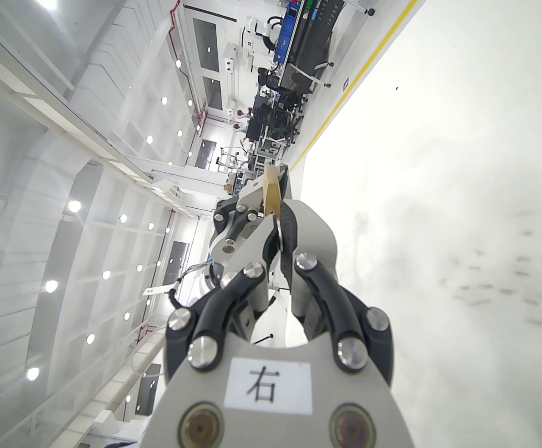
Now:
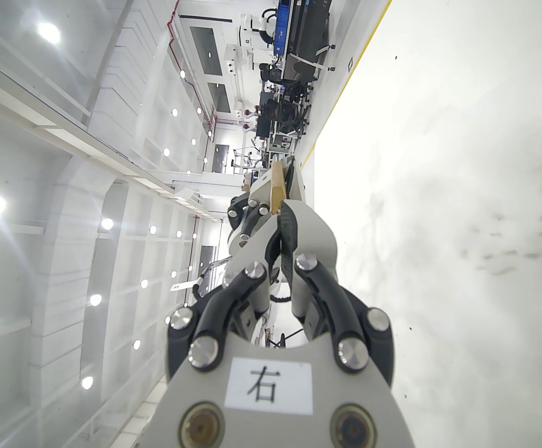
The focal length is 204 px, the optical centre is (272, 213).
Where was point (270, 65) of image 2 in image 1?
[268, 71]
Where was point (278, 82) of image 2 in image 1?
[274, 88]
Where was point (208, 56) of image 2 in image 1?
[207, 50]
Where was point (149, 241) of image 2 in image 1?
[117, 229]
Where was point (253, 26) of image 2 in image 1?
[257, 30]
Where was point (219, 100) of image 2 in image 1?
[212, 96]
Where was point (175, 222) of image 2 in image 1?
[148, 213]
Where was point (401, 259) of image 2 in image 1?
[381, 278]
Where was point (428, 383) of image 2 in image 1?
[396, 402]
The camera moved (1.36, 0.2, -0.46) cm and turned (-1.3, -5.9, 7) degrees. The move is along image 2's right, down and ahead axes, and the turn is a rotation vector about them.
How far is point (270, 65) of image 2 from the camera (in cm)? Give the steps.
In image 1: (268, 71)
Lens distortion: small
Without the rotation = (268, 71) rotated by (1.3, 5.9, -7) degrees = (271, 64)
Shift in x = 271 - 270 = 1 px, too small to triangulate
Depth by eye ≈ 393.9 cm
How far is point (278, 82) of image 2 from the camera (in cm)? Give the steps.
In image 1: (274, 88)
Lens distortion: small
Without the rotation = (274, 88) rotated by (1.3, 5.9, -7) degrees = (279, 81)
Shift in x = 279 - 278 = 1 px, too small to triangulate
Depth by eye ≈ 424.1 cm
